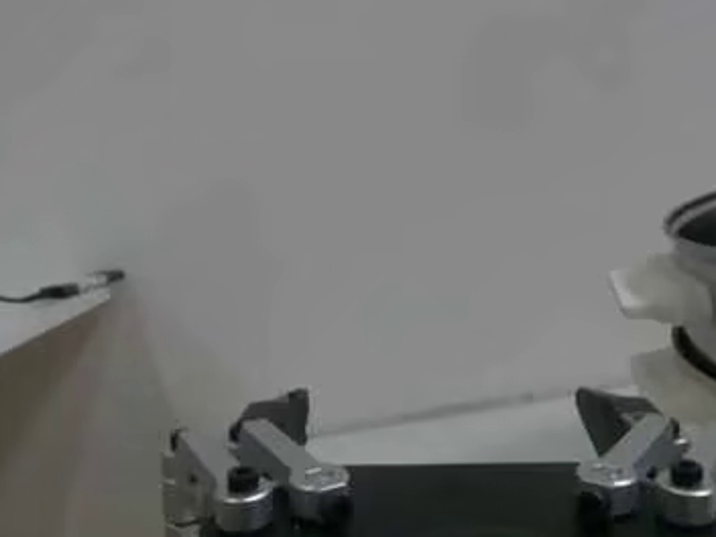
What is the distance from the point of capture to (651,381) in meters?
0.386

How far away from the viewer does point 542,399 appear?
27.41 inches

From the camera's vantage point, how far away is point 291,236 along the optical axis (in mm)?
701

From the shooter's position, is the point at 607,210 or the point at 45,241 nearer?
the point at 607,210

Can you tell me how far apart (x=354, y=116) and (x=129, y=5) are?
25.1 cm

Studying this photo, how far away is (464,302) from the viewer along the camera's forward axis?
692mm

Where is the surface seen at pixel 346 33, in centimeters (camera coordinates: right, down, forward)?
(-1.0, -23.1, 65.2)

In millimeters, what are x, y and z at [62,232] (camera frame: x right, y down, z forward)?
(-312, -38, 731)

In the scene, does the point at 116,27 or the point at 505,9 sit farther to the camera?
the point at 116,27

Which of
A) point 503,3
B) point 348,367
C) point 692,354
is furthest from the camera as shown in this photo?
point 348,367

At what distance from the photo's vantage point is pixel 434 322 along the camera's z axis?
0.700 m

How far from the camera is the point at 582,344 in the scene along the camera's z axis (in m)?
0.686

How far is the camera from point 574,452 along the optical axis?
581 mm

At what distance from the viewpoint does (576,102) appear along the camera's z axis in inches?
25.06

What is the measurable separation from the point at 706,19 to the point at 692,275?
0.389m

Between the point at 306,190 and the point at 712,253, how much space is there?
44.2 centimetres

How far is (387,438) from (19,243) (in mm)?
443

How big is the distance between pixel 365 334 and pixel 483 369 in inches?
5.12

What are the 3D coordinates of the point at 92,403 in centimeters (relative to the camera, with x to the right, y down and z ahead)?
(-29.2, 14.9, 76.8)

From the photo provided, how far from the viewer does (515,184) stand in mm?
660

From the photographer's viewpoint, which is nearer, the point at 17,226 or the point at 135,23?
the point at 135,23

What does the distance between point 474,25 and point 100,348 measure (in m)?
0.522

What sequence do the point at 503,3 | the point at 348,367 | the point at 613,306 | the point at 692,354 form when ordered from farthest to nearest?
the point at 348,367 > the point at 613,306 > the point at 503,3 > the point at 692,354
